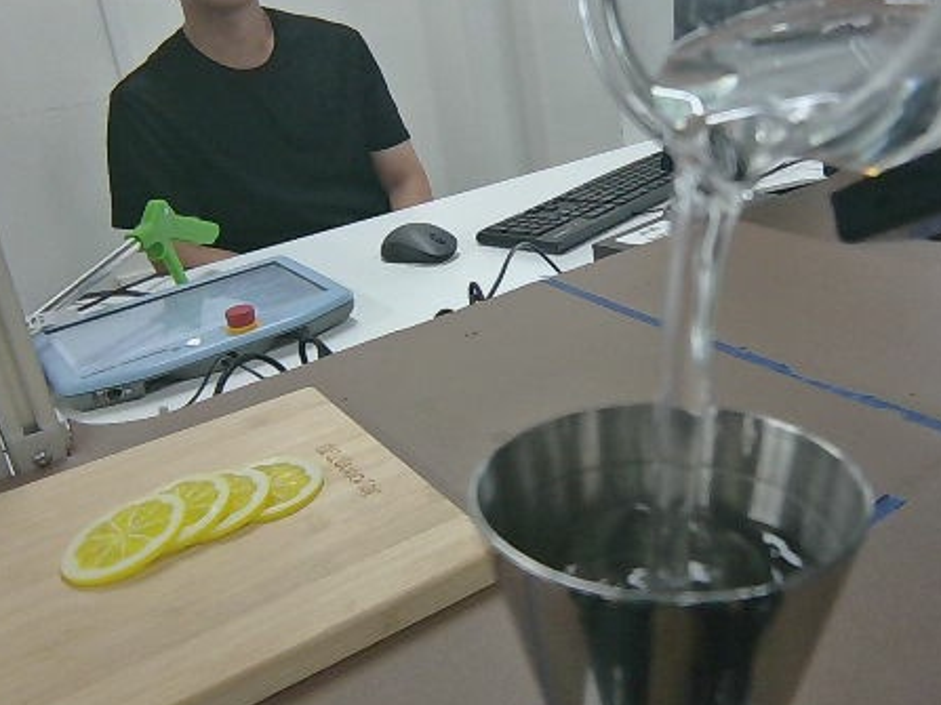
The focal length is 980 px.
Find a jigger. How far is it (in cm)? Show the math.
Position in the image: (670, 687)
Endpoints: (508, 600), (832, 600)
Span in the image = 832 - 508 = 324 px
True span: about 3.6 cm
Distance from the camera = focal length * true span / span in the image = 980 * 3.6 / 324 = 10.9 cm
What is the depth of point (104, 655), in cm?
39.5
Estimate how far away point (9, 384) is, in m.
0.561
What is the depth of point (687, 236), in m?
0.139
